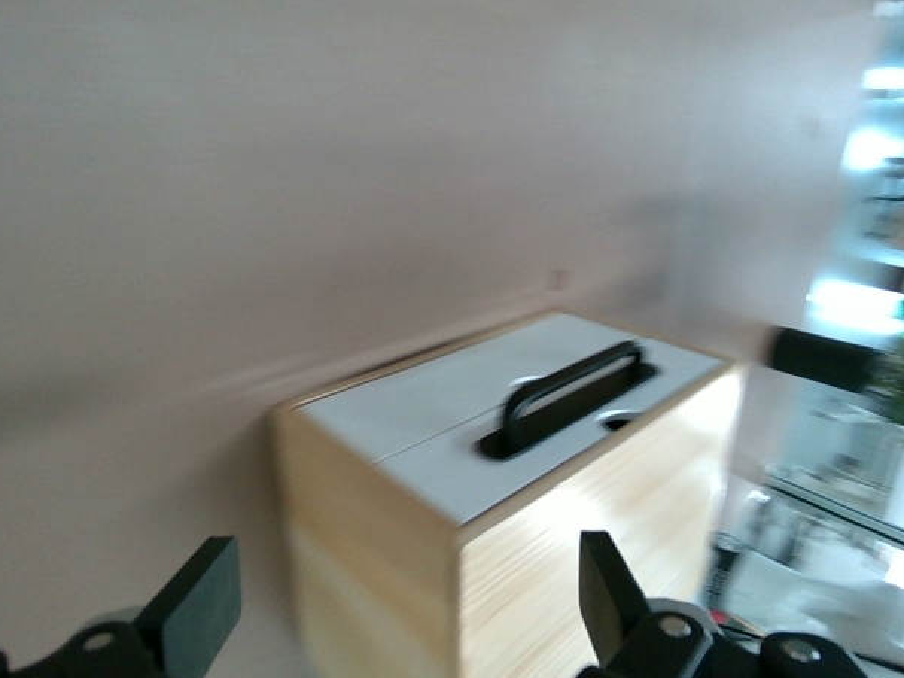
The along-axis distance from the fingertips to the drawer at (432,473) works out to nineteen centimetres.
